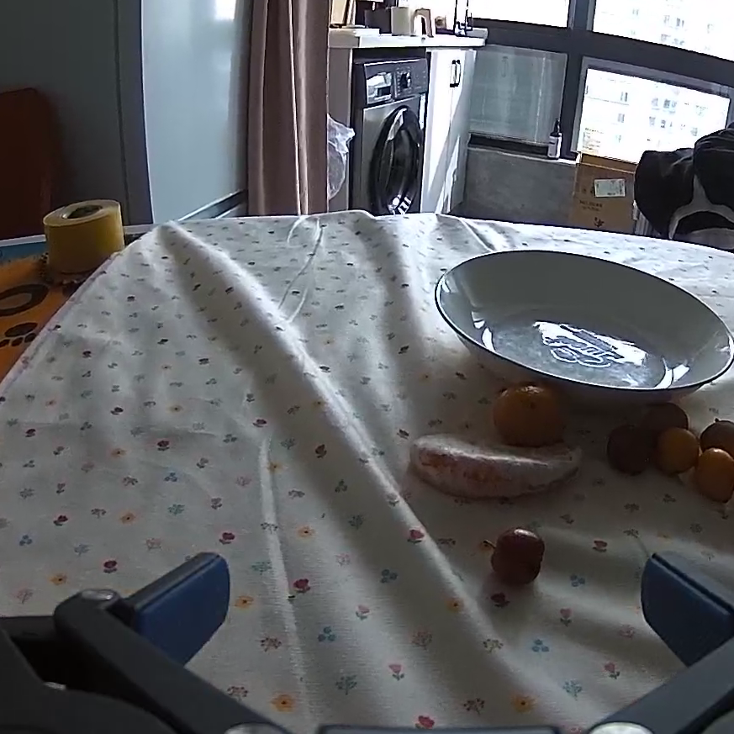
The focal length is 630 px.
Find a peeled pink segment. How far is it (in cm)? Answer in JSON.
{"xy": [462, 468], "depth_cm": 29.5}
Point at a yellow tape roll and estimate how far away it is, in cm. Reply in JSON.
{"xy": [83, 233], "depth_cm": 49.2}
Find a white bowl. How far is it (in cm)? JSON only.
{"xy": [606, 331], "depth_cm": 45.0}
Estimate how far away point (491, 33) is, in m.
2.578
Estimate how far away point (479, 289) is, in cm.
44.9
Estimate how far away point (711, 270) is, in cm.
61.5
